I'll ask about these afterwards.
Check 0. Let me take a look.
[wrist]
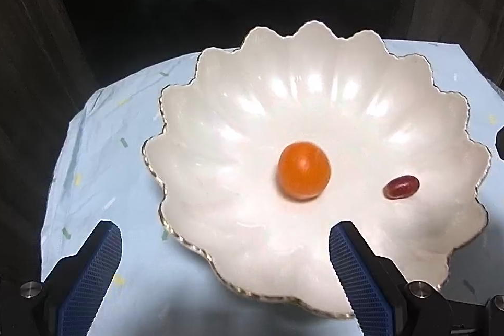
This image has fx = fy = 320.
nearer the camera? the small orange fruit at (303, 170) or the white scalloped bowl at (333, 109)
The small orange fruit.

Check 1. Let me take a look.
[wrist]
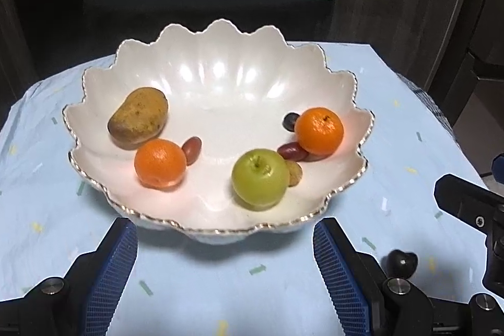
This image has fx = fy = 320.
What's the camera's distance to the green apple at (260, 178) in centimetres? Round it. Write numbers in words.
Twenty-five centimetres.

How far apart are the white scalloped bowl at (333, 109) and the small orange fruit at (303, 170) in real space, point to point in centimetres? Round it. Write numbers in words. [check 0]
Eleven centimetres.

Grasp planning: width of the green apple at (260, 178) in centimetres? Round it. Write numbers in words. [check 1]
Five centimetres.

